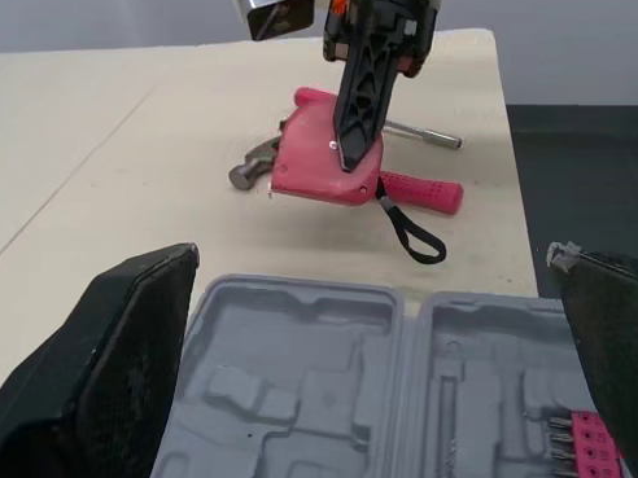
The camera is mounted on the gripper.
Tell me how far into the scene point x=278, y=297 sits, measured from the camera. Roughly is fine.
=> It's 0.30 m away.
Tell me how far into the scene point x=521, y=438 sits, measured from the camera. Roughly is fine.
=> It's 0.23 m away.
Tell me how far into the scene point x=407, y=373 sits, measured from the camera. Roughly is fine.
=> It's 0.25 m away.
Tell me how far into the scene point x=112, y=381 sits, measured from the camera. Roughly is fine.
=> It's 0.06 m away.
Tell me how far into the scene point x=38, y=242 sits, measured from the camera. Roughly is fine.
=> It's 0.41 m away.
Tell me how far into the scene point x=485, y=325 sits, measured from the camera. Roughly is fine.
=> It's 0.28 m away.
